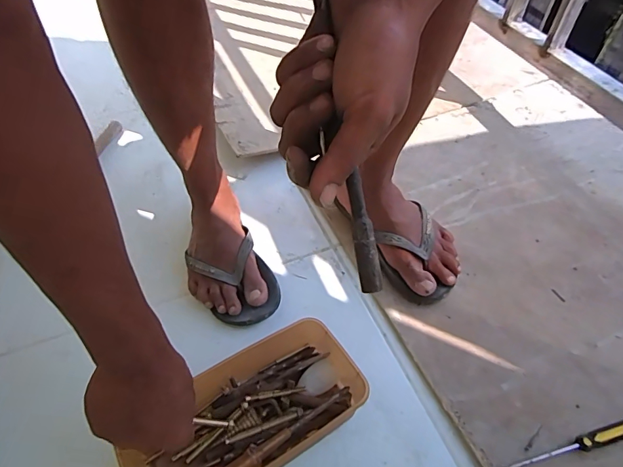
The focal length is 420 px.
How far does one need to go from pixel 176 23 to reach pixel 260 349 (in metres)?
0.359

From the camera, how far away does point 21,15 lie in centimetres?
22.3

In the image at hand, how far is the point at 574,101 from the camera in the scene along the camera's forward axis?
0.870 meters

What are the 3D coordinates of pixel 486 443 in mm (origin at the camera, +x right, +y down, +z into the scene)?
(190, 229, 458)

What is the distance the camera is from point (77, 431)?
493 millimetres

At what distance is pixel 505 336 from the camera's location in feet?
1.811

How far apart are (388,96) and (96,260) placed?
21.8 centimetres

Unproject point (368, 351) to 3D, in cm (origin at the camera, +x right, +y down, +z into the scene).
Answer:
(7.4, 15.5, 54.8)

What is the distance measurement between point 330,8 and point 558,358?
1.592ft

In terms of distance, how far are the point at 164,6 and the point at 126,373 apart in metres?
0.329

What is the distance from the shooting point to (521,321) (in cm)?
56.9

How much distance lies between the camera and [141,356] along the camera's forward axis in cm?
31.0

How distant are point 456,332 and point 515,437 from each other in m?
0.137

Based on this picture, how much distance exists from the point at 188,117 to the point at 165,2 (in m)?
0.124

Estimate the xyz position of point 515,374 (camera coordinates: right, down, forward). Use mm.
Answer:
(244, 172, 517)

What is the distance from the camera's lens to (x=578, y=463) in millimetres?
446

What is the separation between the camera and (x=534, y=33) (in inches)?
30.87

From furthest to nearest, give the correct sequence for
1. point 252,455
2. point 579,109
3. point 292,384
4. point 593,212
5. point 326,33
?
point 579,109, point 593,212, point 292,384, point 252,455, point 326,33

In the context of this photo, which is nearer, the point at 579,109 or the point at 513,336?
the point at 513,336

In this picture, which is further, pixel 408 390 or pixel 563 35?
pixel 563 35

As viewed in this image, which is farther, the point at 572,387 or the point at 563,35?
the point at 563,35

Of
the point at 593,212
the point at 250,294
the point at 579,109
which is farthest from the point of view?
the point at 579,109

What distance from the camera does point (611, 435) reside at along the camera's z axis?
1.496 feet
